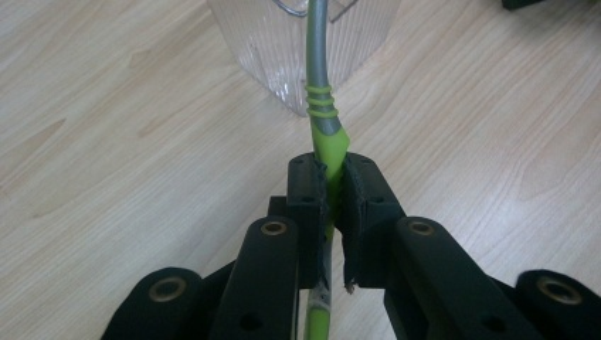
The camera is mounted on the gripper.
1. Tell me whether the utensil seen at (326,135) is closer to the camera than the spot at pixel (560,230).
Yes
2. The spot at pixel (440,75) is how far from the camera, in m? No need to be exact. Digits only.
0.24
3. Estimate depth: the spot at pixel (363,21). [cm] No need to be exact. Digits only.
18
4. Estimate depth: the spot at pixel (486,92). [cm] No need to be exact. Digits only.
23
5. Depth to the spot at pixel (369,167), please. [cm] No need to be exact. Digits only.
10
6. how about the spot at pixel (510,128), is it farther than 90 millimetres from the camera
Yes
